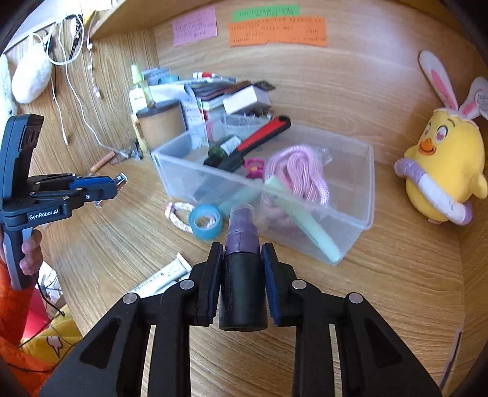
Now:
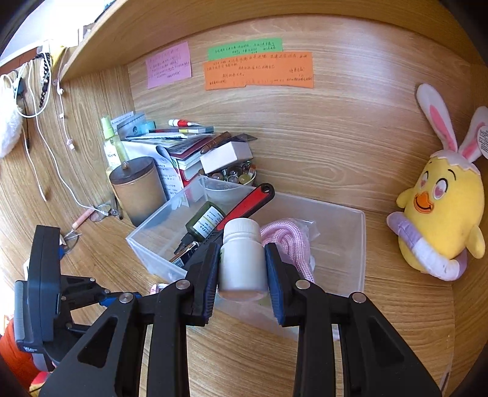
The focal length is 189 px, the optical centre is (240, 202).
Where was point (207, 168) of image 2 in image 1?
[229, 109]
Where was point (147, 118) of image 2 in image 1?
[171, 73]
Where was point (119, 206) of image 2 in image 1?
[140, 149]
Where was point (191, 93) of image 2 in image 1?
[215, 49]
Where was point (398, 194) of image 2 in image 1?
[405, 149]
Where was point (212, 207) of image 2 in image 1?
[232, 137]
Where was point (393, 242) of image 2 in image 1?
[401, 188]
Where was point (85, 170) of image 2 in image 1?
[109, 118]
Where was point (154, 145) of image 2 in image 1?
[182, 85]
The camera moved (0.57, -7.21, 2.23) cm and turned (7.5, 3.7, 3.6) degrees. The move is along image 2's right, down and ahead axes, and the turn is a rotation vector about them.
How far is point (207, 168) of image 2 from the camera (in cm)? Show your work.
Match in image 1: (229, 109)
Lens distortion: too large to triangulate
Depth ≈ 33.6 cm
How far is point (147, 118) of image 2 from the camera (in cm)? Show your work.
Match in image 1: (171, 73)
Lens distortion: too large to triangulate
Depth ≈ 43.6 cm
